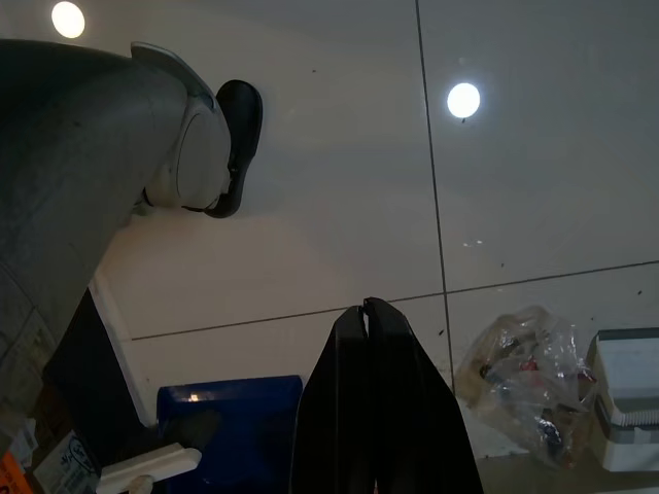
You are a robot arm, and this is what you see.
what is distance of point [248, 188] to the camera
(in centimeters) Answer: 64.5 cm.
delta depth point [143, 426] vs point [382, 107]? (in centimeters) Answer: 14.6 cm.
Next: point [113, 362] or point [439, 25], which is closer to the camera? Answer: Point [439, 25].
Roughly how far is point [113, 362] from point [197, 346] in the actual scene? (in centimeters) Answer: 15.2 cm.
Depth estimate for point [544, 344], please. (in centimeters) Answer: 66.7 cm.
What's the camera depth reading for point [197, 346]? (in centimeters) Answer: 71.8 cm.
Point [143, 426] and point [439, 25]: distance? (in centimeters) Answer: 83.0 cm.
